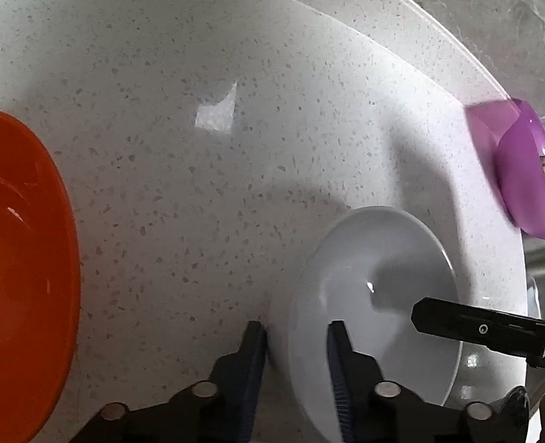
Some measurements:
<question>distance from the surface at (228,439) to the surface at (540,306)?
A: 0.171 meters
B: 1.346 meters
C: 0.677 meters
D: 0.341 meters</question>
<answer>B</answer>
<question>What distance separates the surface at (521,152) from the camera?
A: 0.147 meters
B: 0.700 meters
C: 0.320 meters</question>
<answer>C</answer>
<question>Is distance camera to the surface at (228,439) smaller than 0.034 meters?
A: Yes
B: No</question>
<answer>B</answer>
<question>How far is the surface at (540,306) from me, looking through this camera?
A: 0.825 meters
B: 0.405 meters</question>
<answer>A</answer>
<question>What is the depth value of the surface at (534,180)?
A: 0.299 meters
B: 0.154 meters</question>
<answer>A</answer>
